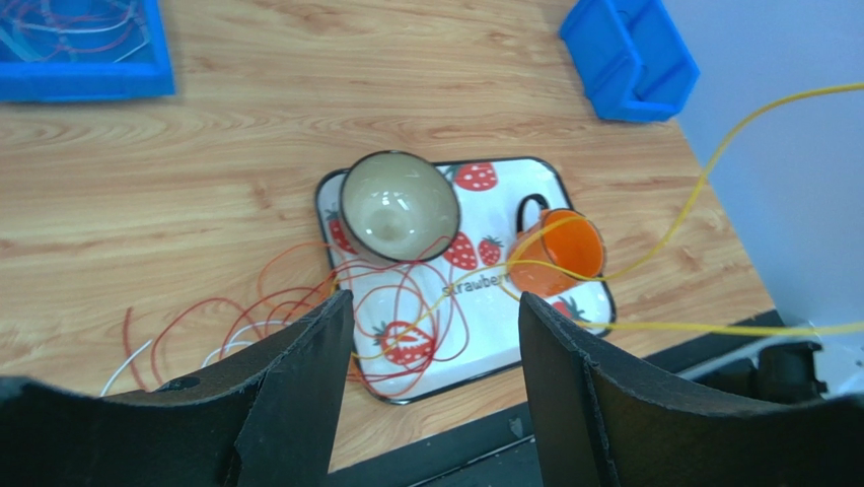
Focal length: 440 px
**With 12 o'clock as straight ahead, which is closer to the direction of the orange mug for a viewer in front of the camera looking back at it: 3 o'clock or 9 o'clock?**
9 o'clock

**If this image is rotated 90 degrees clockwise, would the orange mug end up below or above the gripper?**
below

